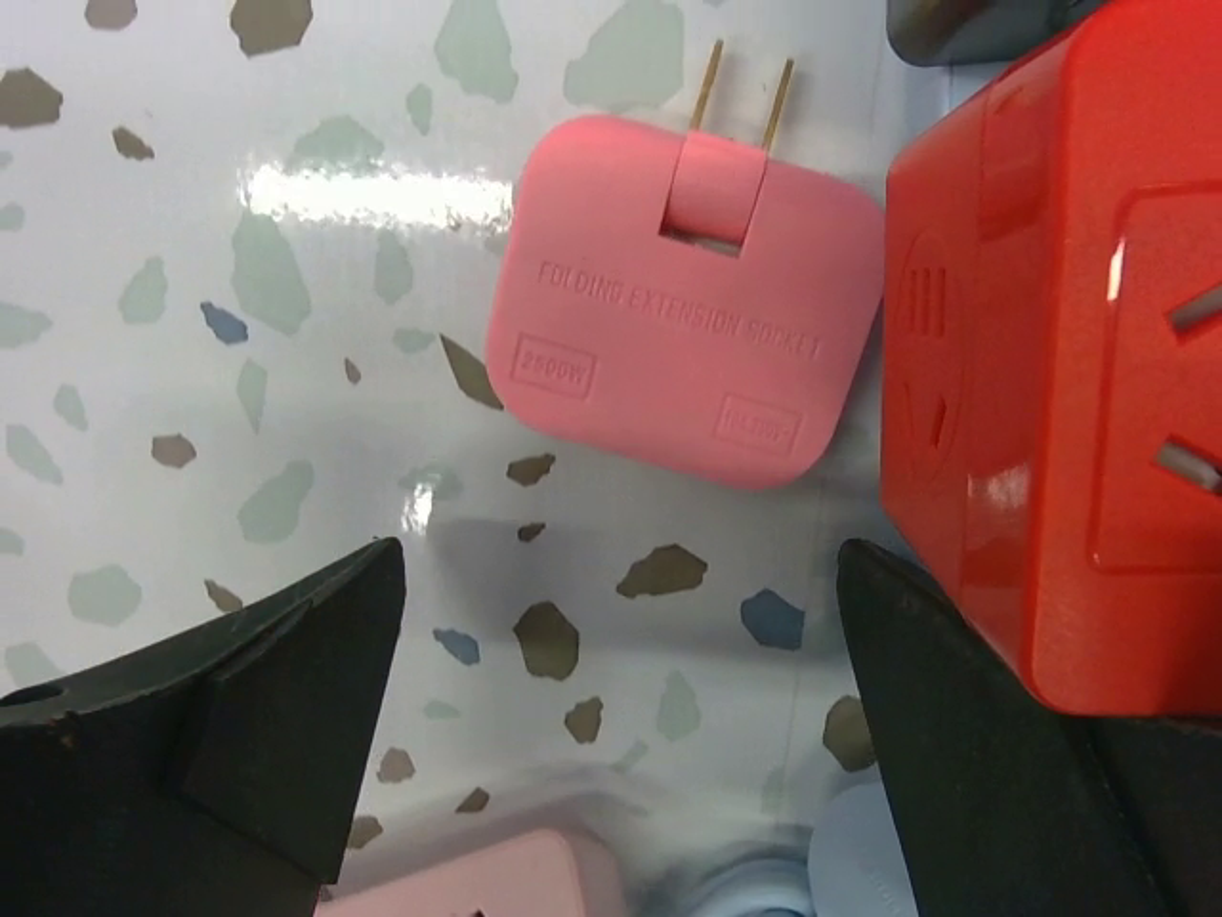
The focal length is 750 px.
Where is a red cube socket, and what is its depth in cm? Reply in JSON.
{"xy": [1054, 383], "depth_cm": 6.2}
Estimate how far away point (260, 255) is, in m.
0.151
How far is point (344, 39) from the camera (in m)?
0.139
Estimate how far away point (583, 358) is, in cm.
13.4
